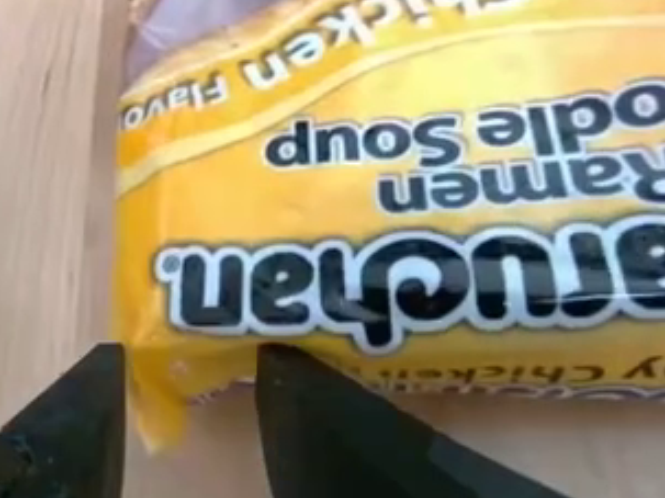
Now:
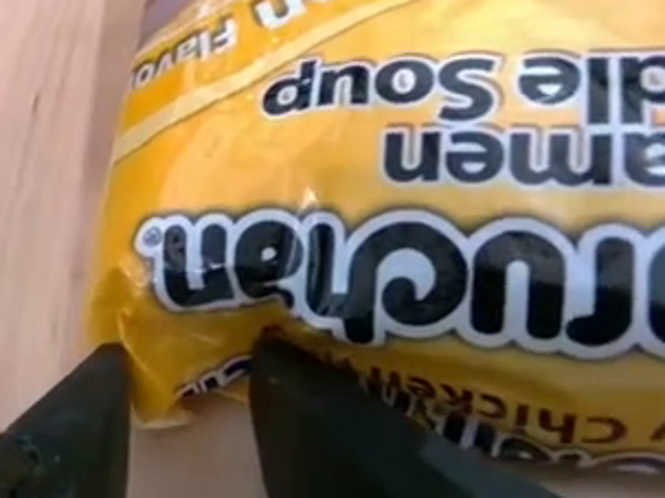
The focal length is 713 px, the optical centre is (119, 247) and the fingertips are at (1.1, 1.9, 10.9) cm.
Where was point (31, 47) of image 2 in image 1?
[39, 28]
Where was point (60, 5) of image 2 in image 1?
out of view
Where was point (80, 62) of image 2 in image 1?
[84, 43]
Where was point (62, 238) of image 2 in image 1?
[75, 197]
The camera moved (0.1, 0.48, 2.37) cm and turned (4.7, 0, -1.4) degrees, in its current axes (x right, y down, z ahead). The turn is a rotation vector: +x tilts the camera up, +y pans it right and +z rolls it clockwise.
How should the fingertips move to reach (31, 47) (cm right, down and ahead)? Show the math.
In image 1: (39, 28)
Lens distortion: small
With the camera's turn undone = (39, 28) rotated by (-4.7, 0, 1.4) degrees = (45, 89)
Disparity in y = 89 - 47 = 42 px
Pixels from centre = 89 - 247 = -158 px
Depth = (focal length * move down - pixels from centre * move ahead) / disparity = (713 * 0.48 - (-158) * 2.37) / 42 = (342.24 - (-374.46)) / 42 = 716.7 / 42 = 17.1 cm
Right of the camera = (x - centre x) * depth / focal length = (31 - 119) * 17.1 / 713 = -2.1 cm
Down from the camera = (y - centre y) * depth / focal length = (47 - 247) * 17.1 / 713 = -4.8 cm
Offset = (right, down, depth) - fingertips = (-2.1, -4.8, 17.1) - (1.1, 1.9, 10.9) = (-3.2, -6.7, 6.2) cm
Between the fingers? no
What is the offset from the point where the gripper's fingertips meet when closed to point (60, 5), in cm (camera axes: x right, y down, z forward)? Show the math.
In image 1: out of view, so can't triangulate
Depth by eye ~ 17.4 cm
Right of the camera = (x - centre x) * depth / focal length = (60 - 119) * 17.4 / 713 = -1.4 cm
Down from the camera = (y - centre y) * depth / focal length = (5 - 247) * 17.4 / 713 = -5.9 cm
Offset = (right, down, depth) - fingertips = (-1.4, -5.9, 17.4) - (1.1, 1.9, 10.9) = (-2.5, -7.8, 6.5) cm
Between the fingers? no
